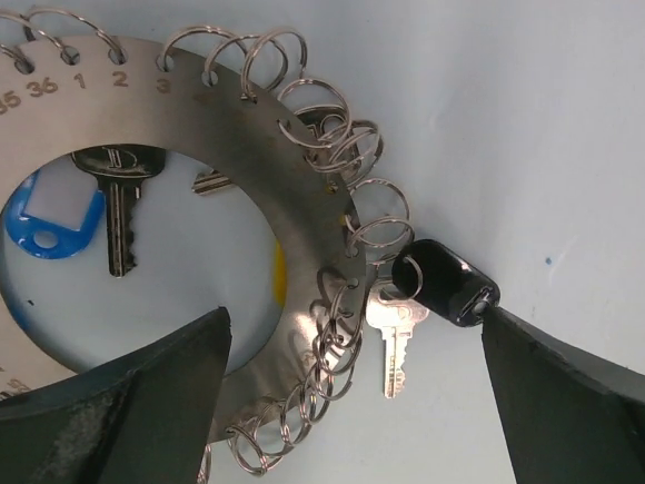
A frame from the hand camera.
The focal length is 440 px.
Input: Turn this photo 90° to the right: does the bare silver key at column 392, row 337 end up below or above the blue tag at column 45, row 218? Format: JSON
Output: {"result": "below"}
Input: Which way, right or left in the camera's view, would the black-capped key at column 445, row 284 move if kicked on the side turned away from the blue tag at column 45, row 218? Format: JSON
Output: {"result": "left"}
